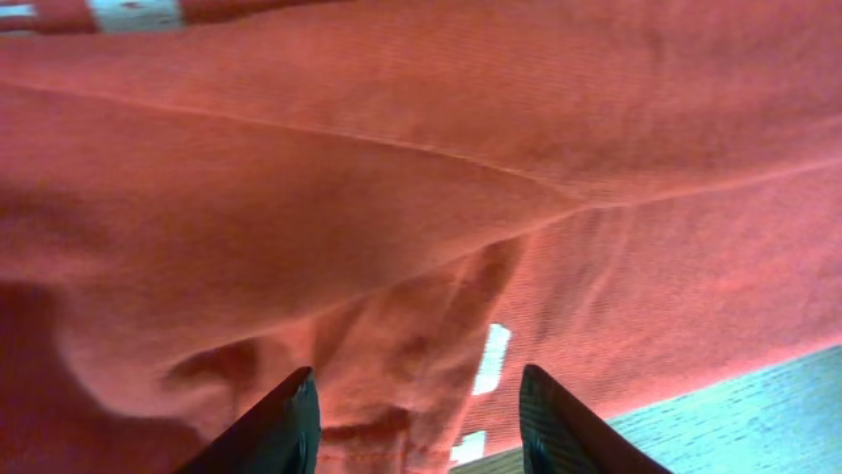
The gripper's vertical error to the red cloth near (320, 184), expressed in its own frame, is 40 millimeters up.
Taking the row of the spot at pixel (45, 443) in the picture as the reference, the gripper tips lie above it.
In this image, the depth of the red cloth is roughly 98 millimeters.
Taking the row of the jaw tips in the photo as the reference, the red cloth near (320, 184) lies above it.
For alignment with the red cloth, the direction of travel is left.
